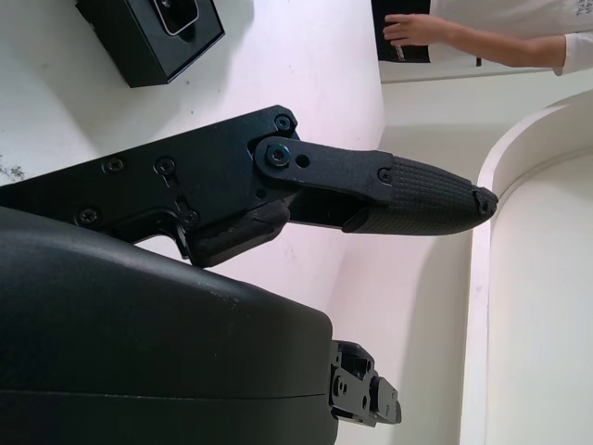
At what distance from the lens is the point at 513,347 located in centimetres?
61.6

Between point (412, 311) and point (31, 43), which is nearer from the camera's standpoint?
point (31, 43)

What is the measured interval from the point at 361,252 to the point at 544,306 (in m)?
0.36

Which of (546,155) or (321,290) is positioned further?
(546,155)

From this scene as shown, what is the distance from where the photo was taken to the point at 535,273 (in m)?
0.69

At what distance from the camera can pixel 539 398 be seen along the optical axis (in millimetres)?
551

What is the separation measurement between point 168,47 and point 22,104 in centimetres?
9.1

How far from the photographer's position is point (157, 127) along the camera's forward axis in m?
0.28

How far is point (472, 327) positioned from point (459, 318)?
238mm

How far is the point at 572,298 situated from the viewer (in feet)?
2.04

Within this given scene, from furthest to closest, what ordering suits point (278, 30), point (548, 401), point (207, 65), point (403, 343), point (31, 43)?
point (403, 343)
point (548, 401)
point (278, 30)
point (207, 65)
point (31, 43)

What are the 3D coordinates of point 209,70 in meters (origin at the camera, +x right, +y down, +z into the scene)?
(-0.086, -0.139, 0.329)

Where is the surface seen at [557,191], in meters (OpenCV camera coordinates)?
(0.548, -0.069, 0.780)

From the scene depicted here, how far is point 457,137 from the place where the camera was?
1026mm

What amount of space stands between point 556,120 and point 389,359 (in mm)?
623

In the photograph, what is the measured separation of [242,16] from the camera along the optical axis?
0.36 metres

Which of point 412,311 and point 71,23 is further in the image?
point 412,311

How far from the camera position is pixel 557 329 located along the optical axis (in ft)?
1.98

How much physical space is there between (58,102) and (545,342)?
0.72m

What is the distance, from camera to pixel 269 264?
459 millimetres

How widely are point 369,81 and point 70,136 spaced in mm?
653

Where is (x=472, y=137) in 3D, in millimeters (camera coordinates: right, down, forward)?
(465, -238, 1003)

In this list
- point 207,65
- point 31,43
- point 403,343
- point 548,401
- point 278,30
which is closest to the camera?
point 31,43
